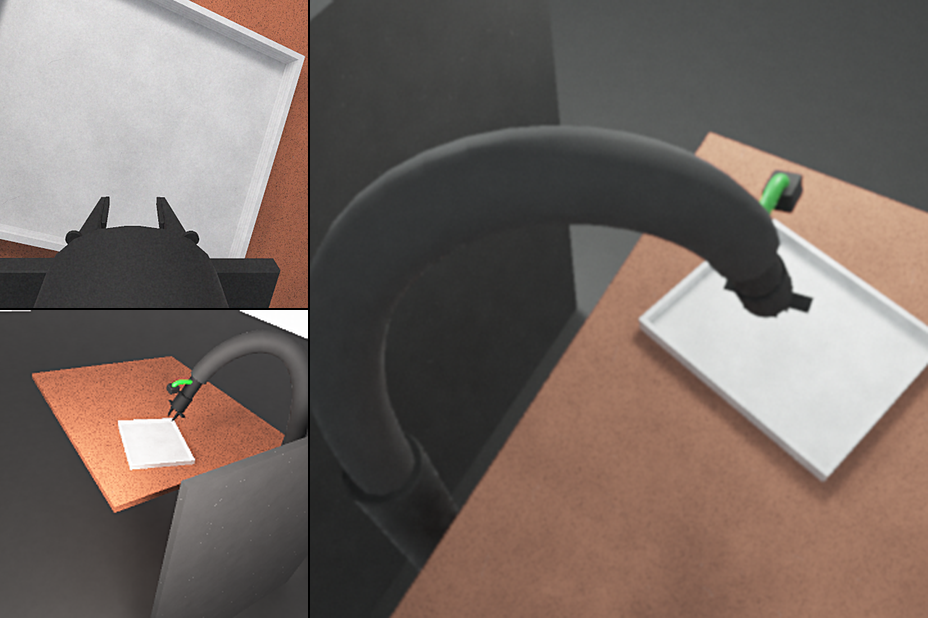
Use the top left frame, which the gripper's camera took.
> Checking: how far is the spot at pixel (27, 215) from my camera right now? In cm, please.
It's roughly 22.3 centimeters from the lens.
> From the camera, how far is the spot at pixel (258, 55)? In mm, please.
277 millimeters or so.
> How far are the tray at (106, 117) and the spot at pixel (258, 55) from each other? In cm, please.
Just about 16.9 centimeters.
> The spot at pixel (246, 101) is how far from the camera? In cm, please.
I'd estimate 27.6 centimeters.
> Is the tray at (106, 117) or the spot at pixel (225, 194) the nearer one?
The nearer one is the tray at (106, 117).
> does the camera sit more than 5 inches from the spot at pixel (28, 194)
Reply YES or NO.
YES.
